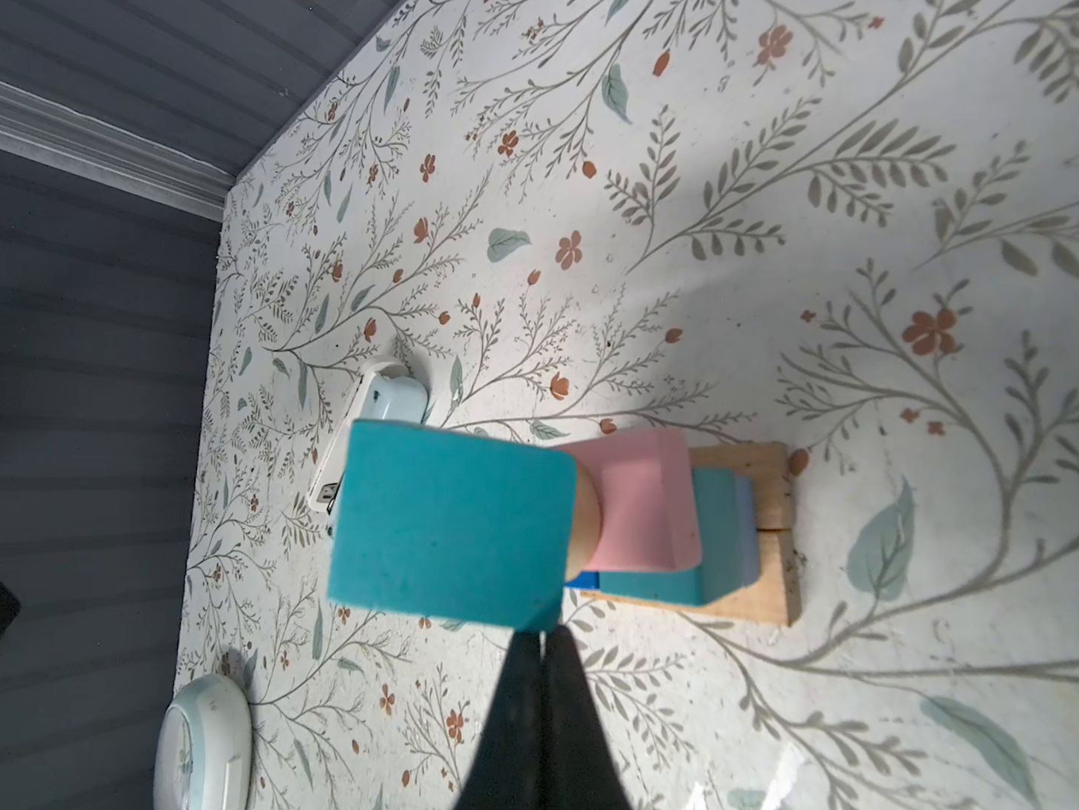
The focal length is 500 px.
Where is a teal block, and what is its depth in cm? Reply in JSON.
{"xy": [458, 506], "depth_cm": 8.4}
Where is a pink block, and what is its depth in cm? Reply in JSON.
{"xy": [638, 462], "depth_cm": 11.6}
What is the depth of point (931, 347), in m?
0.143
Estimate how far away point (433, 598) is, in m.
0.084
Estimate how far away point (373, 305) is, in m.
0.347
